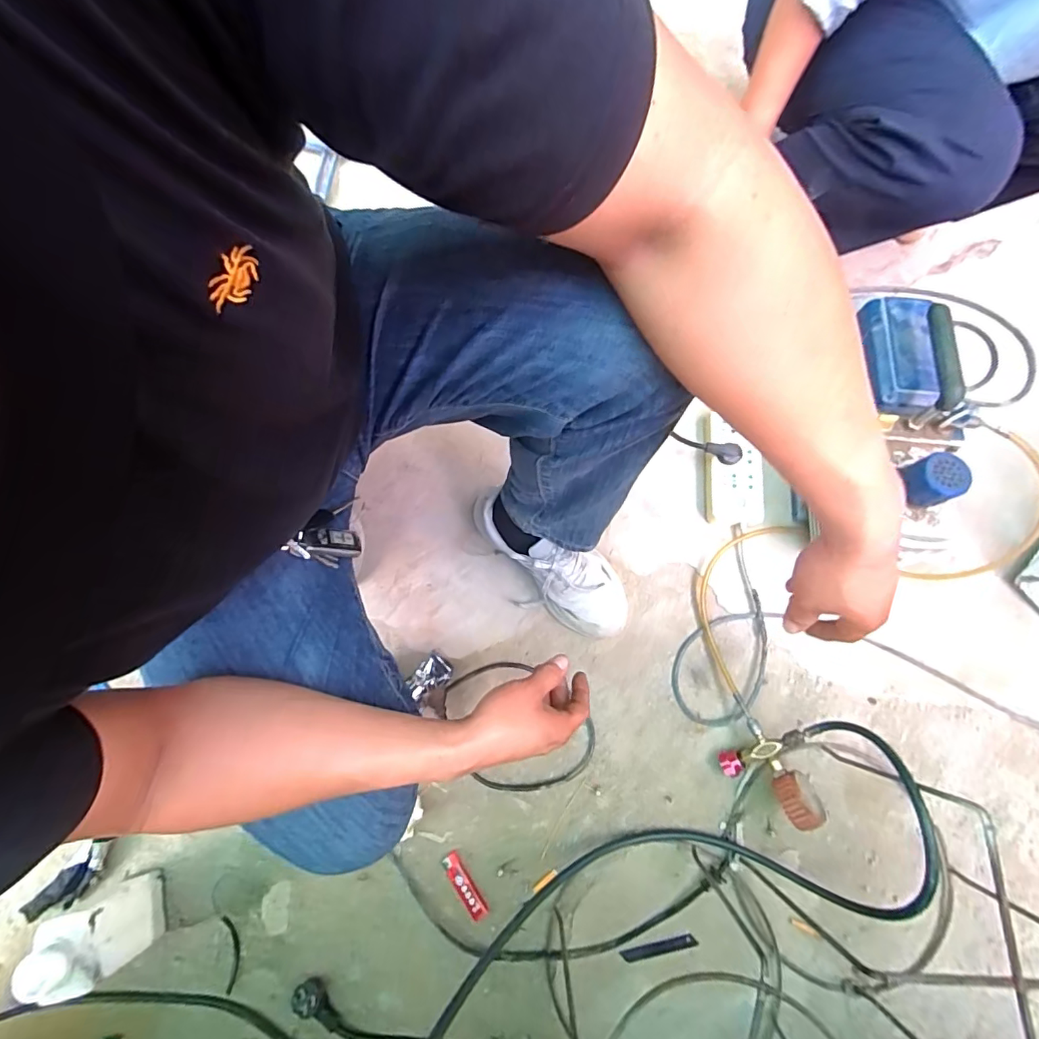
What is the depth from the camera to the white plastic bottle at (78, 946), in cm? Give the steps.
Edge pixels: (9, 987), (164, 906)
True span across the view ≈ 20.4 cm
Apparent span = √((164 - 9)² + (987 - 906)²) = 175 px
Focal length ≈ 490 px
Depth = focal length · true span / apparent span = 490 · 20.4 / 175 = 57.1 cm
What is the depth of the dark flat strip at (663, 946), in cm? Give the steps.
Edge pixels: (621, 957), (696, 939)
True span across the view ≈ 9.9 cm
Apparent span = √((696 - 621)² + (957 - 939)²) = 77 px
Depth = focal length · true span / apparent span = 490 · 9.9 / 77 = 63.0 cm
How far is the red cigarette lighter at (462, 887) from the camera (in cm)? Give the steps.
Edge pixels: (445, 855), (484, 919)
True span across the view ≈ 9.7 cm
Apparent span = √((484 - 445)² + (919 - 855)²) = 75 px
Depth = focal length · true span / apparent span = 490 · 9.7 / 75 = 63.4 cm
